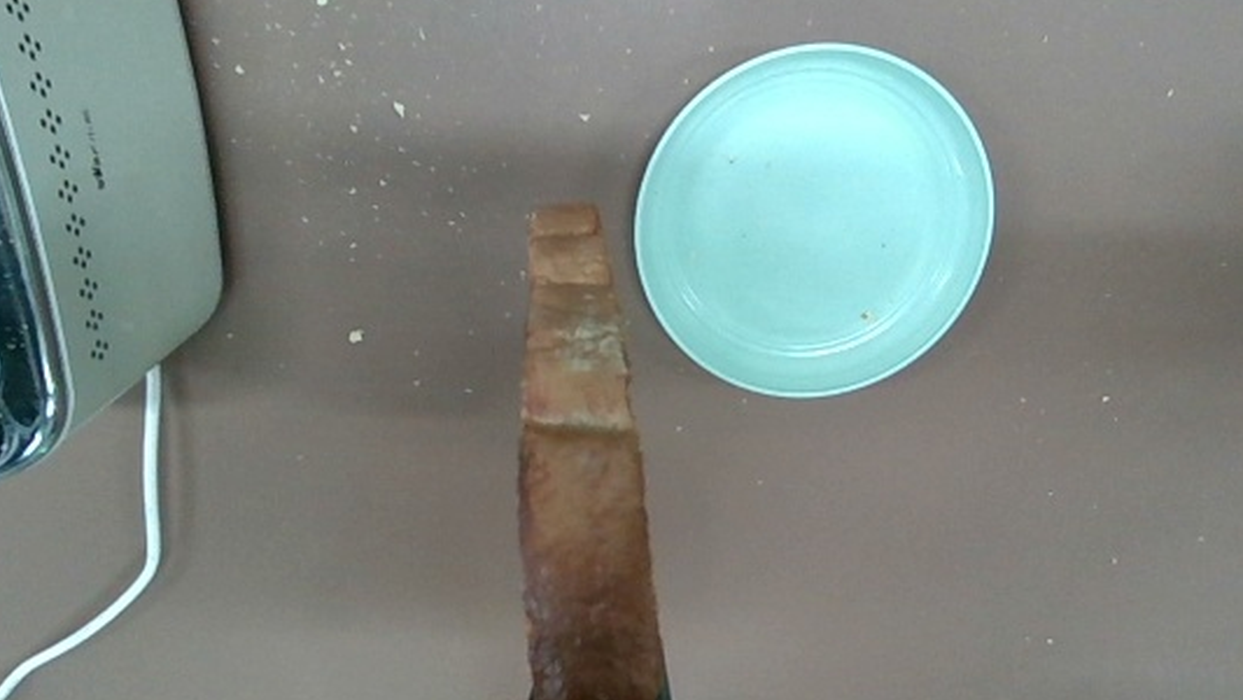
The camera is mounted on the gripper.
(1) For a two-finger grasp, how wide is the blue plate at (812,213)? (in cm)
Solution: 19.9 cm
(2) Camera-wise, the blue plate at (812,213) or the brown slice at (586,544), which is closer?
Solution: the brown slice
